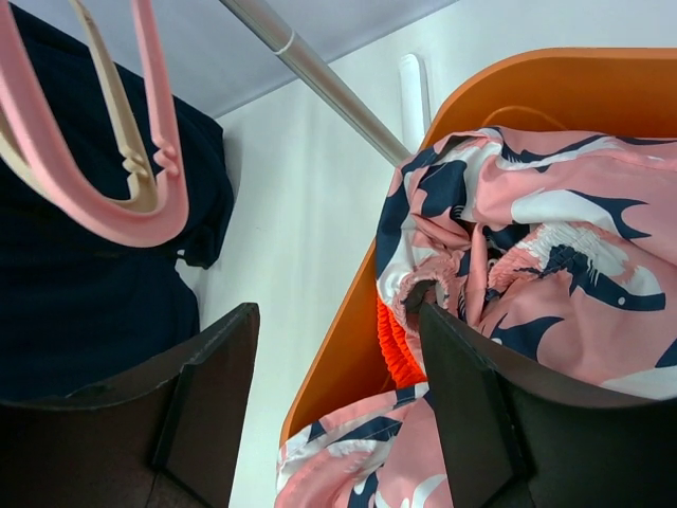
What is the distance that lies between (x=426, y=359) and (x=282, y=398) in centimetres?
42.4

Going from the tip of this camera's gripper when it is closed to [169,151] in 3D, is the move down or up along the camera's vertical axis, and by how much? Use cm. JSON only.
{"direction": "up", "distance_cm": 7.8}

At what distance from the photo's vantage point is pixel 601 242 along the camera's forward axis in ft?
0.700

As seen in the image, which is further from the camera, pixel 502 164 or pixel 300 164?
pixel 300 164

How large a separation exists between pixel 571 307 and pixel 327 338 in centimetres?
16.6

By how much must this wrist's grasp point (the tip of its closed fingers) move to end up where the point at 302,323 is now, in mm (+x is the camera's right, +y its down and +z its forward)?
(-52, 65, 395)

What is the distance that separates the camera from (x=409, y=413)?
264 mm

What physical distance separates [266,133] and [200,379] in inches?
26.90

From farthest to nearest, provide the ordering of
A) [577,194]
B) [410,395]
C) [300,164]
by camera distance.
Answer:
[300,164]
[410,395]
[577,194]

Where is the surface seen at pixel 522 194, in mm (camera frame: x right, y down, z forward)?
(105, -38, 241)

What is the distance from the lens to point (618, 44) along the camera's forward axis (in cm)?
43.0

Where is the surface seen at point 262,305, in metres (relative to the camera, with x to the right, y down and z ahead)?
(-0.115, 0.067, 0.595)

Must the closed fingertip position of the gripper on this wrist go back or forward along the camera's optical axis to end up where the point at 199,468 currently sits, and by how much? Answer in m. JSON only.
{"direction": "back", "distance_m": 0.060}

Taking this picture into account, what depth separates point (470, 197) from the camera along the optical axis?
0.269 m

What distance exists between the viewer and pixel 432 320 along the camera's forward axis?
5.20 inches

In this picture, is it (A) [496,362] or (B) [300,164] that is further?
(B) [300,164]

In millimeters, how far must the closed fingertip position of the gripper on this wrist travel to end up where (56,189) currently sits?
129

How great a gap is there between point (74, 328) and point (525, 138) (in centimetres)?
52.4

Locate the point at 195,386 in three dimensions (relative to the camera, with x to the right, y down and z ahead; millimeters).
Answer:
(-31, 27, 87)

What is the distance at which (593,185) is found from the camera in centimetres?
21.3

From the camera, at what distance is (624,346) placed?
0.194 m

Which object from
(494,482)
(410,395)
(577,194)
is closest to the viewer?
(494,482)

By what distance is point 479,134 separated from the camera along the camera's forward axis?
0.266 metres

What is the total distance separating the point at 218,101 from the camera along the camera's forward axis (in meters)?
0.814

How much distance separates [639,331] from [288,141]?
0.584m

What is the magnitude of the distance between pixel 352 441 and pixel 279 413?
26.7cm

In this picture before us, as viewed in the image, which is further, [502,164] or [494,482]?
[502,164]
